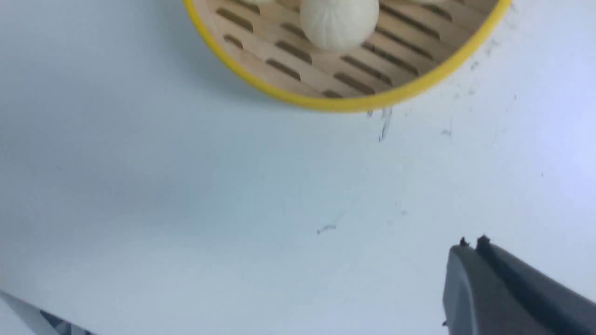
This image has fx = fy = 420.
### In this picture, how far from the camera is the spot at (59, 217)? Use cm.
It's roughly 39.8 cm from the lens.

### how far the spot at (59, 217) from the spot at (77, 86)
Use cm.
roughly 12.4 cm

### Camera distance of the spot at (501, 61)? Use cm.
The spot at (501, 61) sits about 30.2 cm away.

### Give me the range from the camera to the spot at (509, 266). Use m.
Approximately 0.096 m.

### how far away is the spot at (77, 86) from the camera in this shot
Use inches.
Depth: 14.9 in.

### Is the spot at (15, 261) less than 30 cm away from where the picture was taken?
No.

